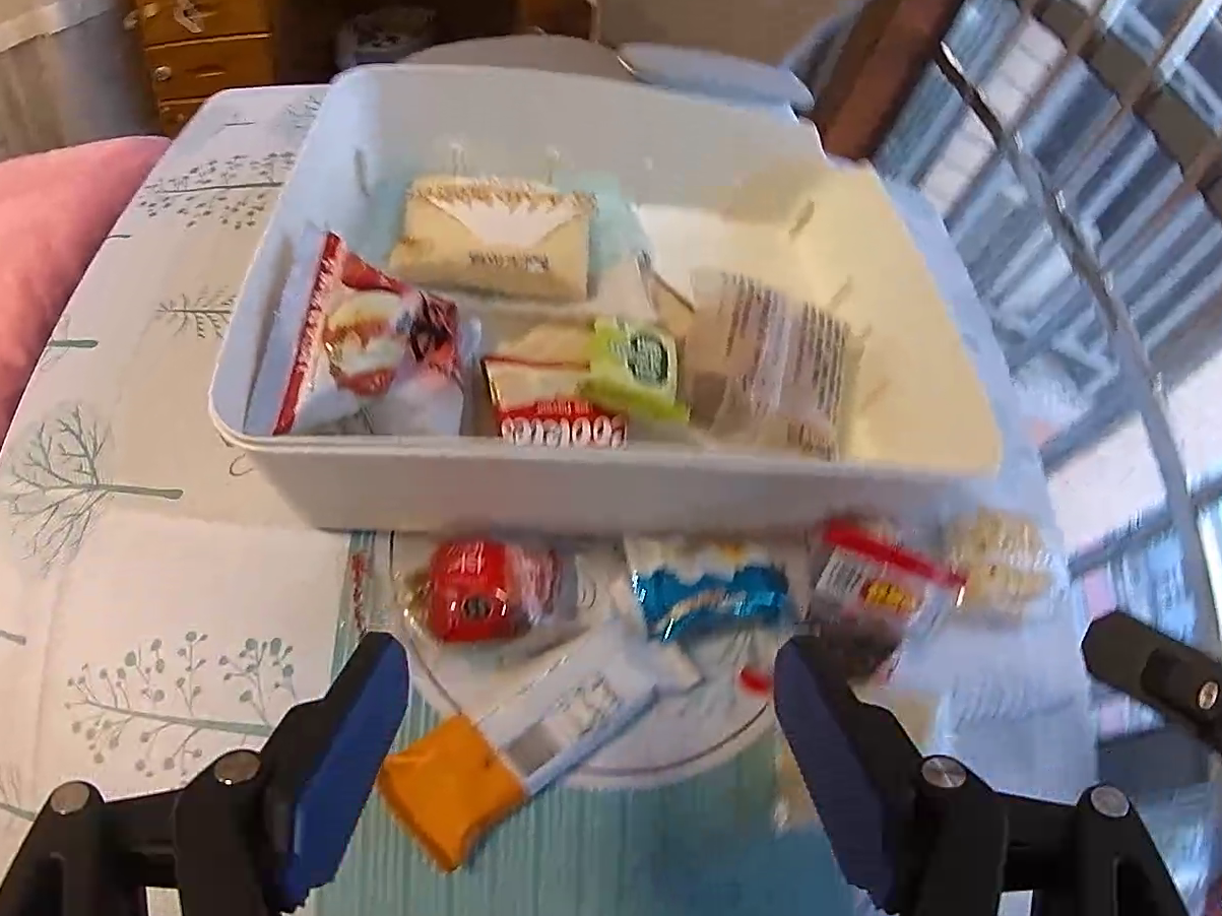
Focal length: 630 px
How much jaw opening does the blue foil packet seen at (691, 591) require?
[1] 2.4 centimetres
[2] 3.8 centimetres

2

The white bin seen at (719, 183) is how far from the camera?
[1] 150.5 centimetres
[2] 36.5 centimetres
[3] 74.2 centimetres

2

